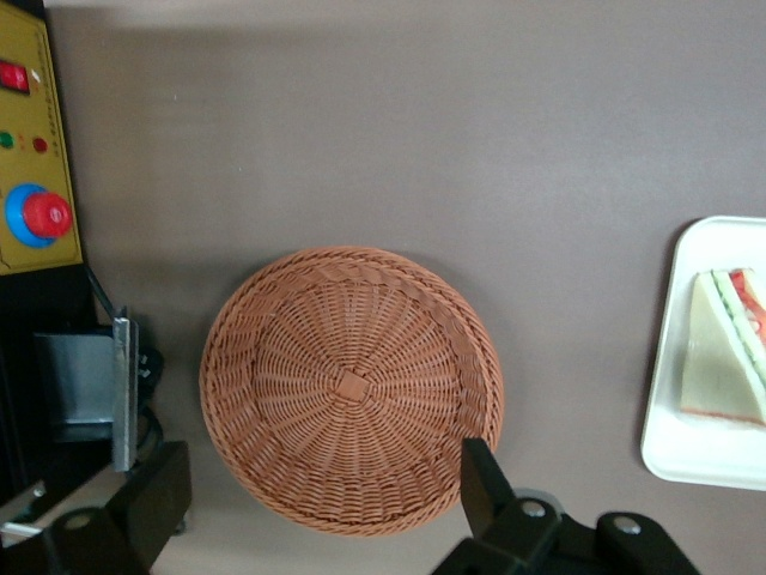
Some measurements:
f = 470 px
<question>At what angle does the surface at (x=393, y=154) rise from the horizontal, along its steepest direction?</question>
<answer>0 degrees</answer>
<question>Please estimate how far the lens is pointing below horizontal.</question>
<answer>78 degrees</answer>
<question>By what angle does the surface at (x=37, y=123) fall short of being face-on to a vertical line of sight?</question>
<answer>89 degrees</answer>
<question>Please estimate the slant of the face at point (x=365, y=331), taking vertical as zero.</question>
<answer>87 degrees</answer>
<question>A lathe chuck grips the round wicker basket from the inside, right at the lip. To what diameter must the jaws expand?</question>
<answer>27 cm</answer>
